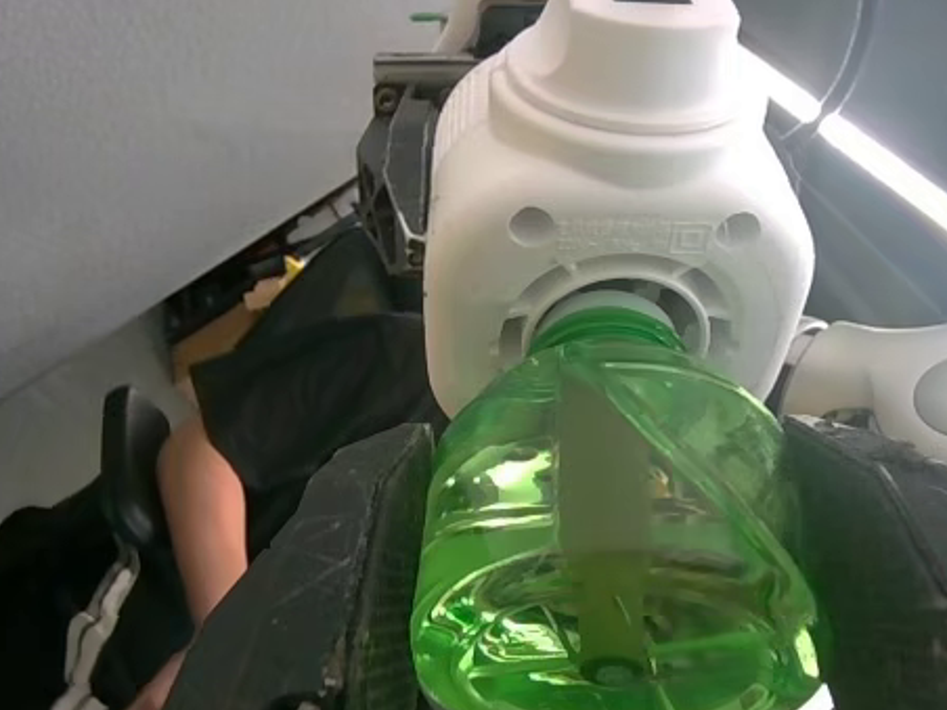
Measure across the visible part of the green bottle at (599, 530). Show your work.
True size ≈ 3.9 cm
Edge pixels: (427, 539), (791, 521)
Size in the image = √((791 - 427)² + (539 - 521)²) = 364 px
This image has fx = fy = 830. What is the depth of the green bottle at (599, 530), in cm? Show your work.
Distance from the camera = focal length × true size / size in the image = 830 × 3.9 / 364 = 8.9 cm
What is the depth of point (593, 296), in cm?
10.7
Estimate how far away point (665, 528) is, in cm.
8.3
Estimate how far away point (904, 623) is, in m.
0.069
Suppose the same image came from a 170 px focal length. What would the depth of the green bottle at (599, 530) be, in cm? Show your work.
Distance from the camera = focal length × true size / size in the image = 170 × 3.9 / 364 = 1.8 cm
